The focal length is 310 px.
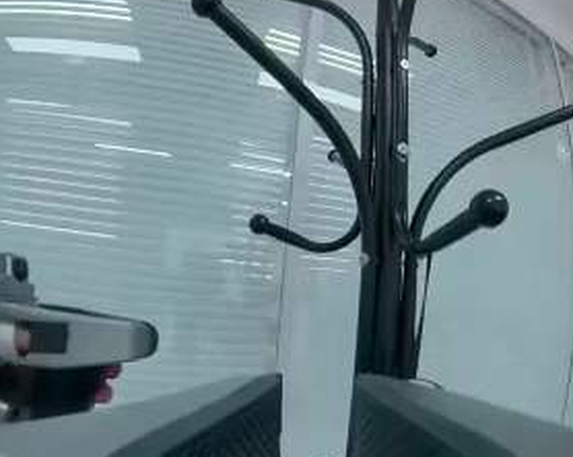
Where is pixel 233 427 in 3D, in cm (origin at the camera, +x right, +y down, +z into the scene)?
(-1.7, 5.9, 8.3)

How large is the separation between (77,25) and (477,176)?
108.2 cm

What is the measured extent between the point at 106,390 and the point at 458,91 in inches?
40.82

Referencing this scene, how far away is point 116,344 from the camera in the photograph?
191 mm

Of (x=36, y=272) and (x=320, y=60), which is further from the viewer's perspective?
(x=320, y=60)

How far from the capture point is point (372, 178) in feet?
0.842

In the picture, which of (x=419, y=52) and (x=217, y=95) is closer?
(x=217, y=95)

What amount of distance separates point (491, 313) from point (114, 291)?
0.891m

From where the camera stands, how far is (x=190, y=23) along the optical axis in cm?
64.0

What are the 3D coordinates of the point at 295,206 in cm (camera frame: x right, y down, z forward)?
(1.9, -4.5, 64.1)

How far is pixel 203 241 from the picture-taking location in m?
0.587

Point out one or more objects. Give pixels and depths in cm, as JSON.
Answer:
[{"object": "rack", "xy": [386, 184], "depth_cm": 24.9}]

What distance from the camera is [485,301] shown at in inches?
28.16

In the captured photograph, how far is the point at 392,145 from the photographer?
0.258m

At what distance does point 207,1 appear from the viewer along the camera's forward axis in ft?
0.625

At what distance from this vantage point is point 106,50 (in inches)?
23.12

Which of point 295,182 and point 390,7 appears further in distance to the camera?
point 295,182

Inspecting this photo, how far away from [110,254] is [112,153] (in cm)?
19.3
